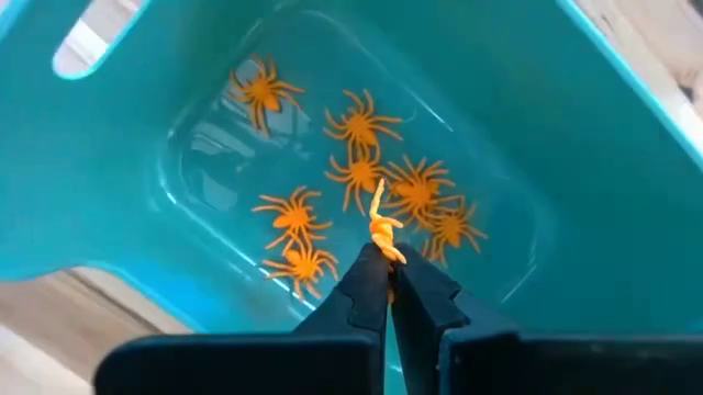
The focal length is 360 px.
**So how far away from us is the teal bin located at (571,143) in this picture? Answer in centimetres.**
Roughly 12.8 cm.

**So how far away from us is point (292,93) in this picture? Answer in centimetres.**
Roughly 15.5 cm.

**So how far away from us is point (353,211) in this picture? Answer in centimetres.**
Roughly 16.6 cm.

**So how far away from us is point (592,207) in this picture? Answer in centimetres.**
Roughly 14.9 cm.

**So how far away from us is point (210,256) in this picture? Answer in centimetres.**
Roughly 15.9 cm.

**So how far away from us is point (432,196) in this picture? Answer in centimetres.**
Roughly 16.7 cm.

